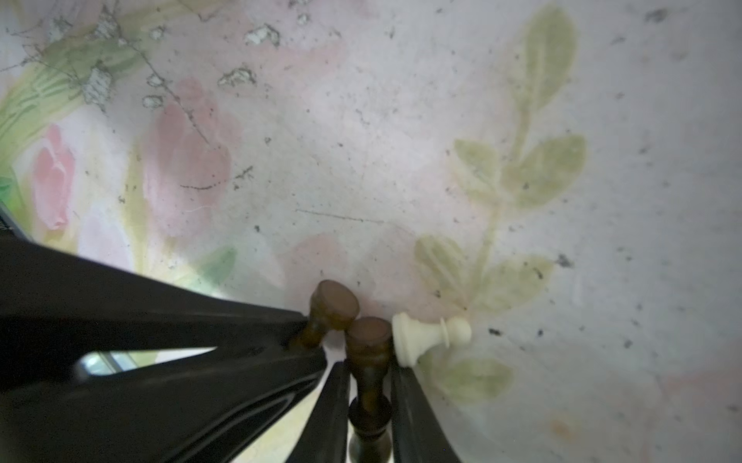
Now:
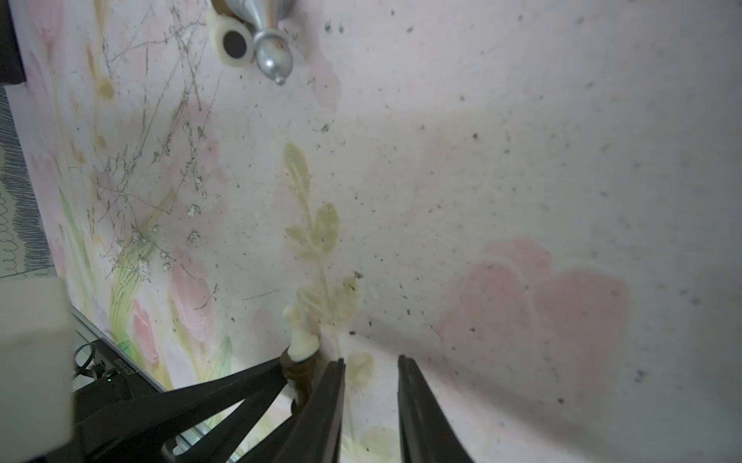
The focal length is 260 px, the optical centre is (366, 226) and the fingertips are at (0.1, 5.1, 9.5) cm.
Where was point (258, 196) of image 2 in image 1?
[427, 68]
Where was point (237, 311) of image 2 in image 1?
[273, 221]
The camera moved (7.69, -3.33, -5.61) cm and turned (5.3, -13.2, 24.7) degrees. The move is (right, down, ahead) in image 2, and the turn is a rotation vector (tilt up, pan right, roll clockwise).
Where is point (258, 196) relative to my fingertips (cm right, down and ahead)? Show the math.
Same point in image 1: (427, 68)
Lens distortion: small
Without the rotation = (427, 68) rotated by (-5.3, 13.2, -24.7) degrees = (418, 69)
Shift in x = 418 − 258 = 160 px
Pixels from centre = 418 − 366 = 52 px
Depth = (focal length × move right − pixels from centre × move ahead) ÷ shift = (260 × 7.69 − 52 × (-5.61)) ÷ 160 = (1999.4 − (-291.72)) ÷ 160 = 2291.12 ÷ 160 = 14.3 cm
Right of the camera ≈ -5.9 cm
Down from the camera ≈ -1.5 cm
Offset = (right, down, depth) − fingertips = (-5.9, -1.5, 14.3) − (0.1, 5.1, 9.5) = (-6.0, -6.6, 4.8) cm
Would the fingertips close on that exact spot? no
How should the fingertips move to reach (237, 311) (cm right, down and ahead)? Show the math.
Same point in image 1: (273, 221)
Lens distortion: small
Without the rotation = (273, 221) rotated by (-5.3, 13.2, -24.7) degrees = (345, 269)
Shift in x = 345 − 237 = 108 px
Pixels from centre = 345 − 366 = -21 px
Depth = (focal length × move right − pixels from centre × move ahead) ÷ shift = (260 × 7.69 − (-21) × (-5.61)) ÷ 108 = (1999.4 − 117.81) ÷ 108 = 1881.59 ÷ 108 = 17.4 cm
Right of the camera ≈ -8.7 cm
Down from the camera ≈ 5.4 cm
Offset = (right, down, depth) − fingertips = (-8.7, 5.4, 17.4) − (0.1, 5.1, 9.5) = (-8.8, 0.3, 7.9) cm
Would the fingertips close on that exact spot? no
